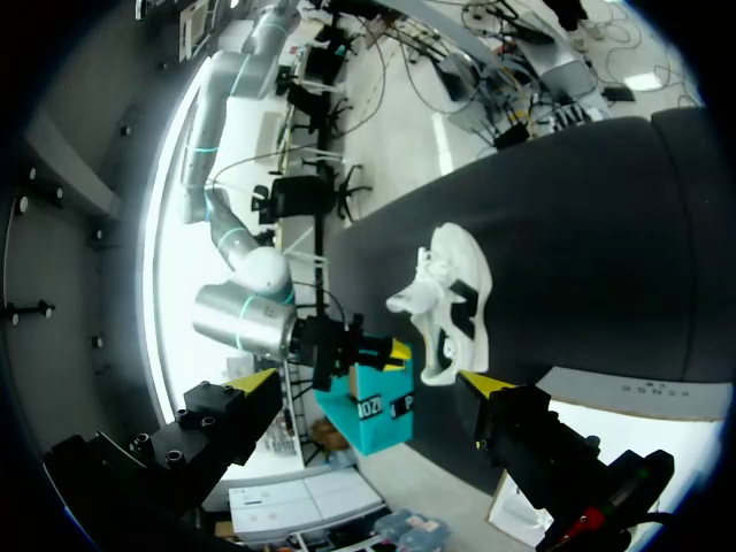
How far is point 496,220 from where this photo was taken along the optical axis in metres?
0.374

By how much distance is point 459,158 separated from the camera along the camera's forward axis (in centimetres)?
130.1

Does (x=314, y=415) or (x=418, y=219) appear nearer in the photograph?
(x=418, y=219)

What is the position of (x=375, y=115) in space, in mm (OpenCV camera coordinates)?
(58, -1790, 2152)

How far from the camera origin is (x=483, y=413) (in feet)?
0.267

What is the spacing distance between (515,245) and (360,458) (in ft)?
10.942

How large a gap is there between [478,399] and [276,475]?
3601mm

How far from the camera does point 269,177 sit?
10.115 ft

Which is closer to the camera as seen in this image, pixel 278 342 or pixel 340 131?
pixel 278 342

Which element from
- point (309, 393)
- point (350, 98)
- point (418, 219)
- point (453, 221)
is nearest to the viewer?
point (453, 221)

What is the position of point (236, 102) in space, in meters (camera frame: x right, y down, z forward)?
(-2.199, -2.964, 2.713)

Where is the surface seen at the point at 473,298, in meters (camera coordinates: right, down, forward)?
(0.174, 0.026, 0.384)

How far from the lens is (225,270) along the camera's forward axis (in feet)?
9.186

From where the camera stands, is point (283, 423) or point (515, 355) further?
point (283, 423)

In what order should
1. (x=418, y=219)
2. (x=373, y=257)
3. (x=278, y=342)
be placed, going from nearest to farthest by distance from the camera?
1. (x=278, y=342)
2. (x=418, y=219)
3. (x=373, y=257)

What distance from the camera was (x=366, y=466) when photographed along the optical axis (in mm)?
2497

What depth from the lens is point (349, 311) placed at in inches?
36.23

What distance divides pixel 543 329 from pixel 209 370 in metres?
3.544

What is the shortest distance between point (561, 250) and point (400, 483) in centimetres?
266.9

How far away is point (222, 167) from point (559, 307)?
12.521ft

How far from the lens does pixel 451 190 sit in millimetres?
462

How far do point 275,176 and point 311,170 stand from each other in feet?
1.820

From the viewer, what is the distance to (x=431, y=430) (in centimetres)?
51.6
